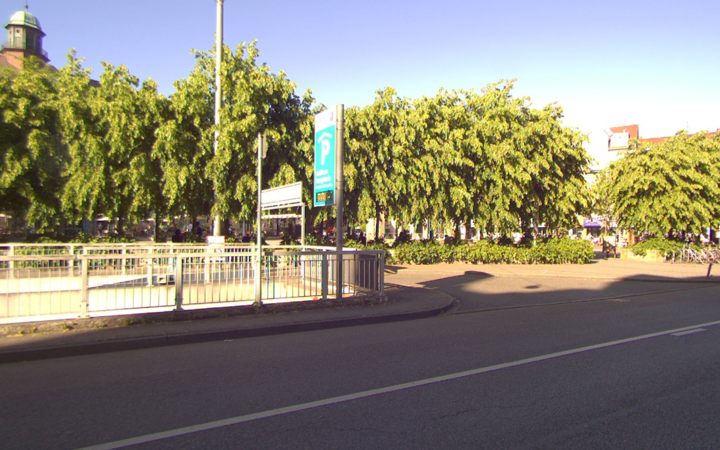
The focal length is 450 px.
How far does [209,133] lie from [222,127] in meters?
2.58

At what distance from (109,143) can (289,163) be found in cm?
631

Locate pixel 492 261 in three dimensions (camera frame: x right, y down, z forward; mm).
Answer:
(5831, 1557, 19681)

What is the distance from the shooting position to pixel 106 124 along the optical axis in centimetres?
1545

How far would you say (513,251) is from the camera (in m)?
20.9

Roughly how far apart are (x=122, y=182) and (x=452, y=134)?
517 inches

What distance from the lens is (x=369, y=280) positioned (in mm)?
9552

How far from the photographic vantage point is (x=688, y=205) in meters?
23.0

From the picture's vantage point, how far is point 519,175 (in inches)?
757

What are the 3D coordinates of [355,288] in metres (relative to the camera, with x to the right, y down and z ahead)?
(-0.11, 1.38, 10.03)

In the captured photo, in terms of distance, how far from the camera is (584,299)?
10.9 meters

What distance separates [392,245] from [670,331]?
13.2 meters

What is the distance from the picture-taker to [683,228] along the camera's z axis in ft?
80.3

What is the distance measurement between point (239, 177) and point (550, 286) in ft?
36.9

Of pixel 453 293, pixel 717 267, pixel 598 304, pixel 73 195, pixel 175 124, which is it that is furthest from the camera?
pixel 717 267

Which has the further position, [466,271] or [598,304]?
[466,271]

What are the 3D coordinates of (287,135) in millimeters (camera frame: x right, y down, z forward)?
(-2908, -3440, 17919)

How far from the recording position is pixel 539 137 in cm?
1990

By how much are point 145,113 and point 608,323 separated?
51.8 ft

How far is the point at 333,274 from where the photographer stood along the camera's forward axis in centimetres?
925

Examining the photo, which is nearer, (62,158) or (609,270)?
(62,158)

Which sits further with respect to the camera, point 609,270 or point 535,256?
point 535,256

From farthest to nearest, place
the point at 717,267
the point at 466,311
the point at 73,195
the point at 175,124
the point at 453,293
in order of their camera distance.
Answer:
1. the point at 717,267
2. the point at 175,124
3. the point at 73,195
4. the point at 453,293
5. the point at 466,311
